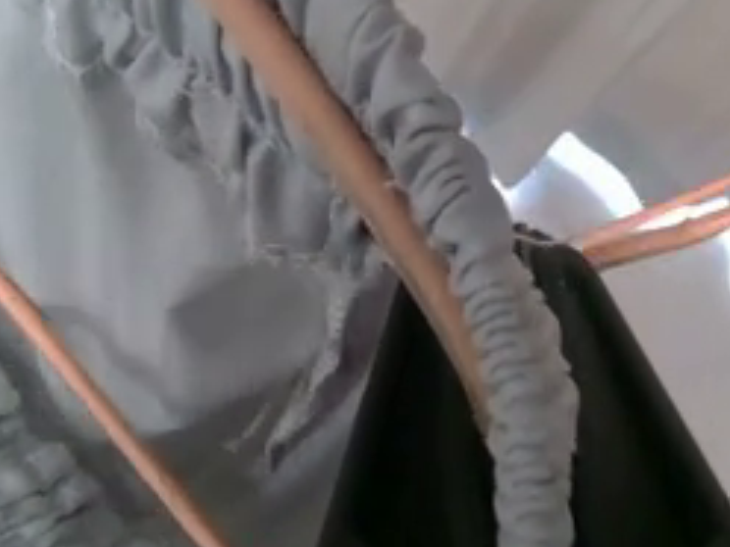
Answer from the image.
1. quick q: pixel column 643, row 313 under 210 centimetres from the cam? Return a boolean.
true
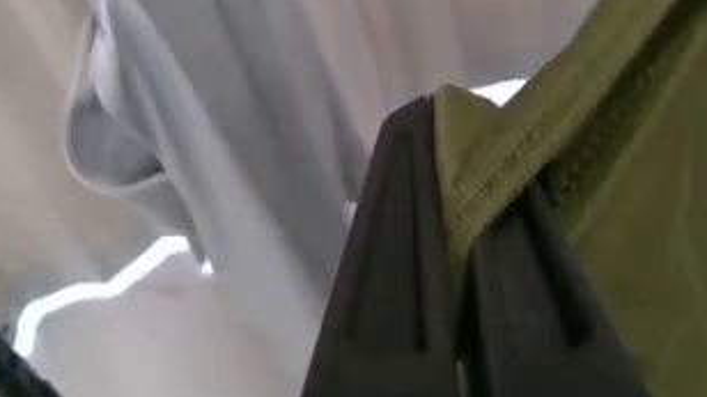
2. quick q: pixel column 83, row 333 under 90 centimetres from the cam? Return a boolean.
false
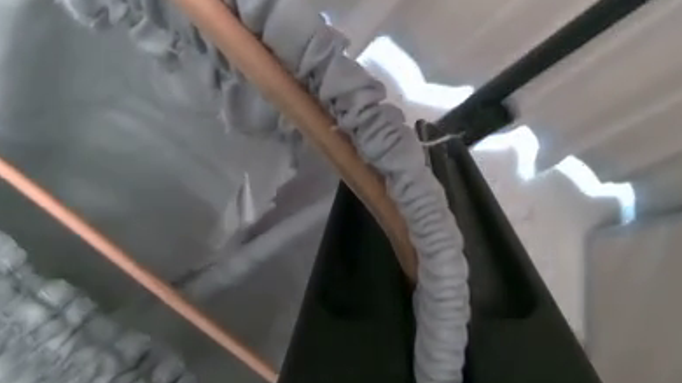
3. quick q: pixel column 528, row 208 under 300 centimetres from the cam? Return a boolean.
true
